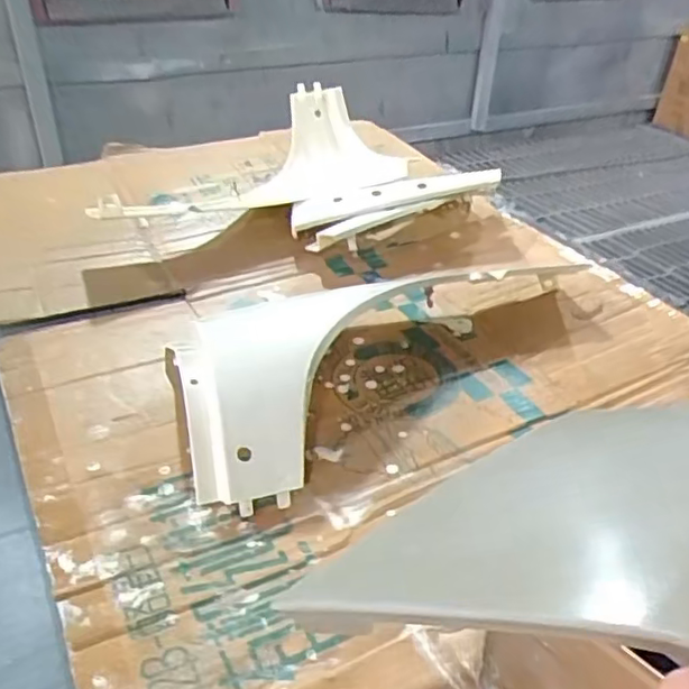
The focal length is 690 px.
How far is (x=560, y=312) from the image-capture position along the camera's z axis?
0.68 m

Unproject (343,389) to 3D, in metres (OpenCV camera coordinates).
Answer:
(0.000, 0.038, 0.572)

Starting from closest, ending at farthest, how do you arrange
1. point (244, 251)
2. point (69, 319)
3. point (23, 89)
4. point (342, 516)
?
point (342, 516)
point (69, 319)
point (244, 251)
point (23, 89)

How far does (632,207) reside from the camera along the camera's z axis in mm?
2293

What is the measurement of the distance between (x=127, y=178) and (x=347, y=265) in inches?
12.65

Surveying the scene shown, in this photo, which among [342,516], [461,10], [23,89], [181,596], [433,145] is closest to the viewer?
[181,596]

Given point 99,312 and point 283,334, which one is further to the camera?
point 99,312

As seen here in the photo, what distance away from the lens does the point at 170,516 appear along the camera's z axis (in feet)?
1.49

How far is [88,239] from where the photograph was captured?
75.3 centimetres

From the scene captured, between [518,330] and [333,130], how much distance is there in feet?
1.46

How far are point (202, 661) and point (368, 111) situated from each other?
7.527 ft

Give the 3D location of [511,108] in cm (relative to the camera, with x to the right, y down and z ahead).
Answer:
(63.2, -89.6, 264.2)

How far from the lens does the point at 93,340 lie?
0.62 metres

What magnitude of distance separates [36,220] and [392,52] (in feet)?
5.84

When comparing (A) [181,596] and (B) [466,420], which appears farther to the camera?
(B) [466,420]

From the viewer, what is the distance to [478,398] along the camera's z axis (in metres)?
0.57

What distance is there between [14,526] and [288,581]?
18.2 centimetres

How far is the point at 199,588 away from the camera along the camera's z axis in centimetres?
41.0

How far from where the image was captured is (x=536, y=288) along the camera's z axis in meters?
0.71

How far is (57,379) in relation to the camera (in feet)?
1.85

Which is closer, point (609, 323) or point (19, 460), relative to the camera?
point (19, 460)

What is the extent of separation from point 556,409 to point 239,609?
302 millimetres

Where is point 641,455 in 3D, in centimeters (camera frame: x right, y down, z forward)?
(15.9, 5.9, 37.1)
